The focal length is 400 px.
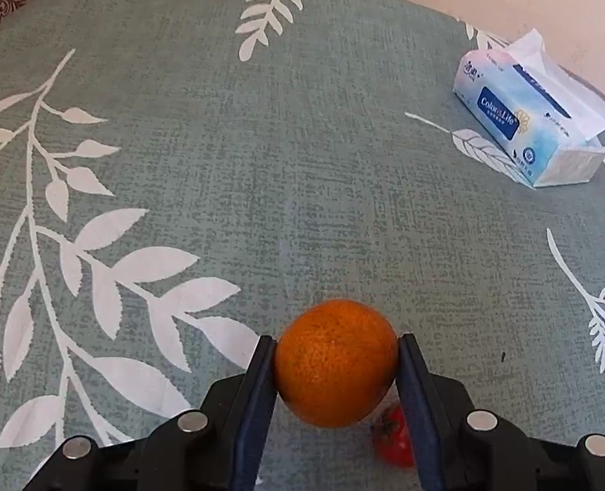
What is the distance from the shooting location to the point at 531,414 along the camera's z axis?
15.6 cm

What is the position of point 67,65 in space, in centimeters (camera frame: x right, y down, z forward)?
(-17.8, -13.2, 23.6)

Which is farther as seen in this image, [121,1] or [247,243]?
[121,1]

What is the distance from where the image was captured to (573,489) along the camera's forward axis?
0.05 meters

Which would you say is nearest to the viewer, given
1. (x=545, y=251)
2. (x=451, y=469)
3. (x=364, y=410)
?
(x=451, y=469)

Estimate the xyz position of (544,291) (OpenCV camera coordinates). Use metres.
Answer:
(0.142, 0.028, 0.202)

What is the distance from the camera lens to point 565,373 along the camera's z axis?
172 millimetres

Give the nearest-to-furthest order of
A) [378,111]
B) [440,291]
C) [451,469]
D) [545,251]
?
1. [451,469]
2. [440,291]
3. [545,251]
4. [378,111]

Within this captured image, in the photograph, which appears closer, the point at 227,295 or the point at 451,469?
the point at 451,469

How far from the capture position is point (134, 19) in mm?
281

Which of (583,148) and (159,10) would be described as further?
(159,10)

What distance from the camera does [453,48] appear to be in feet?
1.13

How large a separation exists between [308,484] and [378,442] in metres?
0.03

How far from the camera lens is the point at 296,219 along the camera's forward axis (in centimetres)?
19.5

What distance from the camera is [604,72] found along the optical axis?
92.5cm

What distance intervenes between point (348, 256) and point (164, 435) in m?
0.13

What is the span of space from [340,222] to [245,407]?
129mm

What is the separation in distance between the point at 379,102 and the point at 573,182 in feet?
0.57

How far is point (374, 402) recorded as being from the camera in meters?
0.11

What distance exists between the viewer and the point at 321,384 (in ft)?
0.33

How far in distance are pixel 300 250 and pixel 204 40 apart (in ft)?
0.67

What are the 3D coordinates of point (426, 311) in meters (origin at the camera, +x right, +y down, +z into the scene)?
(0.058, 0.031, 0.180)
